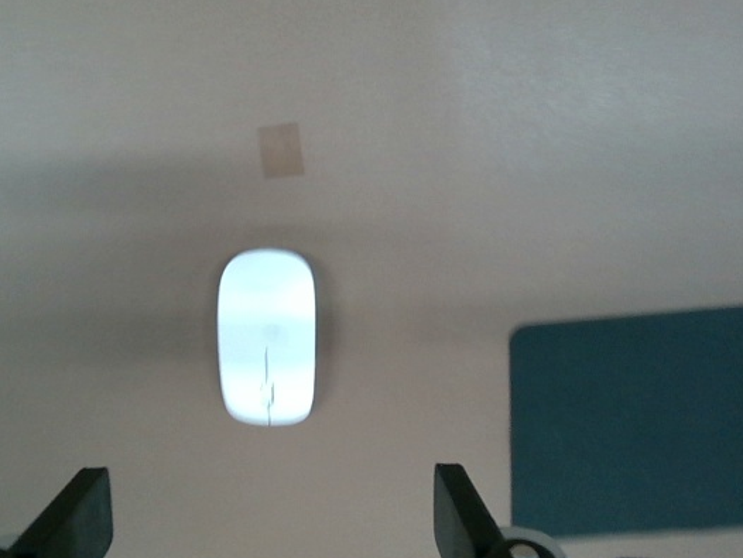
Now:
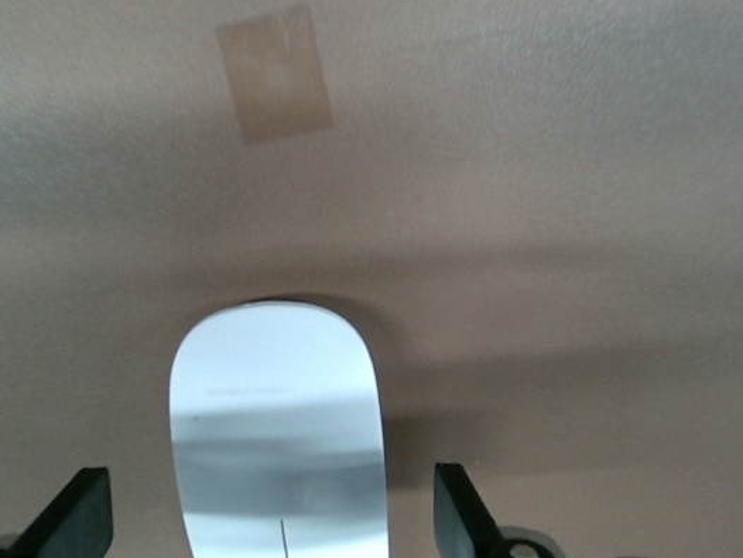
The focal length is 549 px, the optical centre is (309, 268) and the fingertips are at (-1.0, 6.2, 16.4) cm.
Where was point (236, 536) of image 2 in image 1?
[244, 355]
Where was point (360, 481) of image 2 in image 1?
[303, 338]
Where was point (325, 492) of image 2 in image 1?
[287, 338]
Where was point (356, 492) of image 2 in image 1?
[303, 343]
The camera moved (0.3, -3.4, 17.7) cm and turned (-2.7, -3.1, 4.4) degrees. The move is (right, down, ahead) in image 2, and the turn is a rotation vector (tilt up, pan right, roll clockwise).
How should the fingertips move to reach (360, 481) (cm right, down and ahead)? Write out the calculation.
Match in image 1: (303, 338)
Lens distortion: small
With the camera's turn undone = (303, 338) rotated by (2.7, 3.1, -4.4) degrees = (337, 311)
Disparity in y = 311 - 481 = -170 px
Pixels from centre = 311 - 268 = 43 px
Depth = (focal length * move down - pixels from centre * move ahead) / disparity = (549 * (-3.4) - 43 * 17.7) / (-170) = (-1866.6 - 761.1) / (-170) = -2627.7 / (-170) = 15.5 cm
Right of the camera = (x - centre x) * depth / focal length = (360 - 309) * 15.5 / 549 = 1.4 cm
Down from the camera = (y - centre y) * depth / focal length = (481 - 268) * 15.5 / 549 = 6.0 cm
From the fingertips = (right, down, depth) - fingertips = (1.4, 6.0, 15.5) - (-1.0, 6.2, 16.4) = (2.4, -0.2, -0.9) cm
Between the fingers? maybe
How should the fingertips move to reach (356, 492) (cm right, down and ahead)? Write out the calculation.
Match in image 1: (303, 343)
Lens distortion: small
With the camera's turn undone = (303, 343) rotated by (2.7, 3.1, -4.4) degrees = (337, 316)
Disparity in y = 316 - 492 = -176 px
Pixels from centre = 316 - 268 = 48 px
Depth = (focal length * move down - pixels from centre * move ahead) / disparity = (549 * (-3.4) - 48 * 17.7) / (-176) = (-1866.6 - 849.6) / (-176) = -2716.2 / (-176) = 15.4 cm
Right of the camera = (x - centre x) * depth / focal length = (356 - 309) * 15.4 / 549 = 1.3 cm
Down from the camera = (y - centre y) * depth / focal length = (492 - 268) * 15.4 / 549 = 6.3 cm
From the fingertips = (right, down, depth) - fingertips = (1.3, 6.3, 15.4) - (-1.0, 6.2, 16.4) = (2.3, 0.1, -1.0) cm
Between the fingers? maybe
